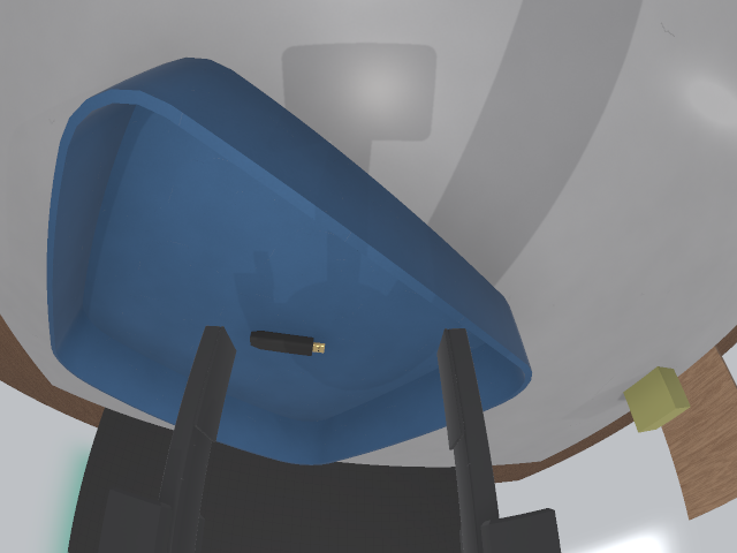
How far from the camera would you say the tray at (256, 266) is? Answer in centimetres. 15.7
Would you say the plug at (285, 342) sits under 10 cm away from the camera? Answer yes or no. No.
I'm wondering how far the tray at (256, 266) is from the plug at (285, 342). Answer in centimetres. 5.4
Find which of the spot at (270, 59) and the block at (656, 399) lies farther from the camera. block at (656, 399)
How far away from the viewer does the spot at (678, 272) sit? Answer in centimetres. 16.8
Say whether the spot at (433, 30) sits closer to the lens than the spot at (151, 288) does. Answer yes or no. Yes.
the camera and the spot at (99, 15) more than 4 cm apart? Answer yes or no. Yes.
